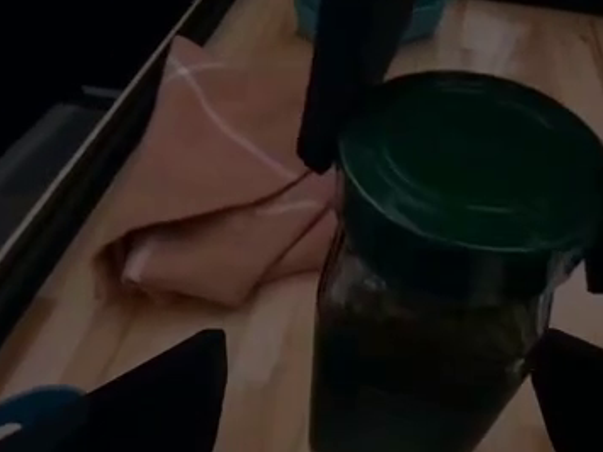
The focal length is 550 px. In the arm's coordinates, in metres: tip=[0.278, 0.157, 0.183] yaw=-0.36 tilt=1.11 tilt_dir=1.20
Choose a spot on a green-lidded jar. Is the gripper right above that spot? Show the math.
Green-lidded jar: at (473, 160)
Going straight down, the gripper lands at: (385, 355)
Error right in the image ≈ 0.011 m
Error up in the image ≈ 0.007 m
Image right, in the arm's axes = (cos(yaw), sin(yaw)) = (cos(-0.36), sin(-0.36)) = (0.936, -0.352)
Image up, in the arm's axes = (-sin(yaw), cos(yaw)) = (0.352, 0.936)
Move = error right × image right + error up × image up = 0.011 × (0.936, -0.352) + 0.007 × (0.352, 0.936) = (0.013, 0.003) m
Goal = tip + move = (0.278, 0.157) + (0.013, 0.003) = (0.291, 0.160) m
Distance to move = √(0.013² + 0.003²) = 0.013 m
Lined up (within 0.02 m)? 0.013 < 0.02, so yes
